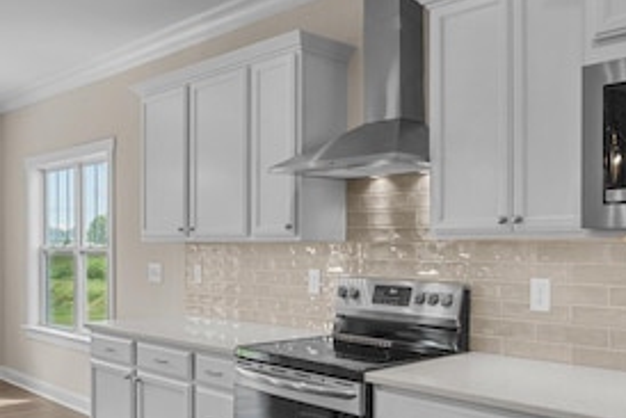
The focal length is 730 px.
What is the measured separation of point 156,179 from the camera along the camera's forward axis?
456 cm

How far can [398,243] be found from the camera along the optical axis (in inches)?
135

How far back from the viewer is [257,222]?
3.80 m

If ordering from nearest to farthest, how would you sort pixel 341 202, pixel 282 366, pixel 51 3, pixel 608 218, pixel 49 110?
pixel 608 218, pixel 282 366, pixel 341 202, pixel 51 3, pixel 49 110

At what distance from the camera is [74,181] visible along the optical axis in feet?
21.3

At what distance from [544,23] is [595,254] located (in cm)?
85

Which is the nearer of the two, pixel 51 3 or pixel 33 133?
pixel 51 3

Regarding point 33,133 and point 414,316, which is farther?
point 33,133

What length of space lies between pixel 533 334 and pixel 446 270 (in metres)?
0.53

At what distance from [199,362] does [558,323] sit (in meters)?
1.69

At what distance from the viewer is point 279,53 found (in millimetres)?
3722

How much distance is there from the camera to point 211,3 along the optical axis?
4.59m

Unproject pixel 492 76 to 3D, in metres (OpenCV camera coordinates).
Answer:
(0.68, -0.49, 2.75)

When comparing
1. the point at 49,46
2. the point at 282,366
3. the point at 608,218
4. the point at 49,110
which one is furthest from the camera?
the point at 49,110

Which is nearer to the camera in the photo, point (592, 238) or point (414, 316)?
point (592, 238)

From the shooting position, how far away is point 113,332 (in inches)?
162

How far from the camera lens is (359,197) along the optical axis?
3.67 m

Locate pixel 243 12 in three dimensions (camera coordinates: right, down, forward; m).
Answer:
(-0.39, -1.15, 4.54)

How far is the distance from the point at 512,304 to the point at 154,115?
8.57 feet

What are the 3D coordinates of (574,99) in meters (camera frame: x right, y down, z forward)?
(0.91, -0.38, 2.50)

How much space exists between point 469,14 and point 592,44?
66 cm

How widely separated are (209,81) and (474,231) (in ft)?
6.50

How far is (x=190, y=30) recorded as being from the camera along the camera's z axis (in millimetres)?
4980
